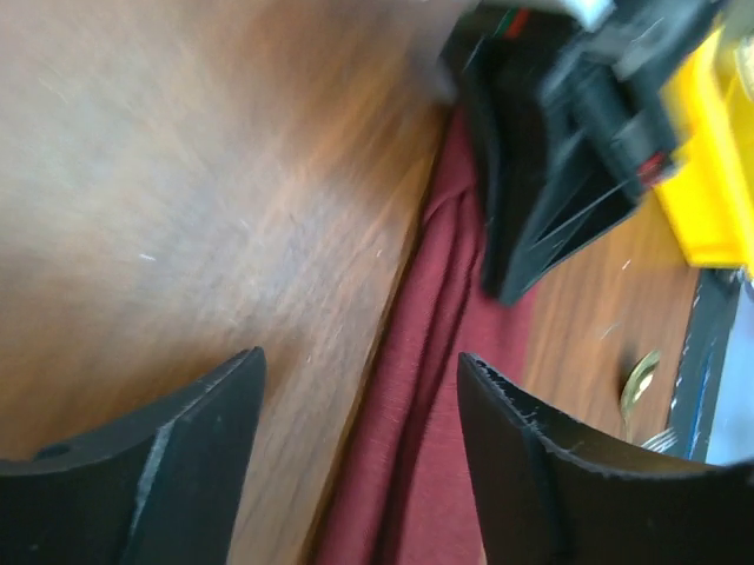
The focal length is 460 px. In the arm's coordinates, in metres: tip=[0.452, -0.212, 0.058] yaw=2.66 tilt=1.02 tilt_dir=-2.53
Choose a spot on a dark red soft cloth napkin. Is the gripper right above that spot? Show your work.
Dark red soft cloth napkin: at (402, 511)
Going straight down, the gripper lands at: (299, 349)
Offset right in the picture ≈ 0.041 m
Offset up in the picture ≈ -0.071 m
Picture right, in the arm's axes = (cos(yaw), sin(yaw)) = (cos(2.66), sin(2.66)) = (-0.886, 0.463)
Picture up, in the arm's axes = (-sin(yaw), cos(yaw)) = (-0.463, -0.886)
Move = offset right * picture right + offset up * picture up = 0.041 * (-0.886, 0.463) + (-0.071) * (-0.463, -0.886) = (-0.003, 0.082) m
New position = tip + move = (0.452, -0.212) + (-0.003, 0.082) = (0.449, -0.130) m
Length of the move = sqrt((-0.003)^2 + 0.082^2) = 0.082 m
Lined up (within 0.02 m)? 0.082 >= 0.02, so no
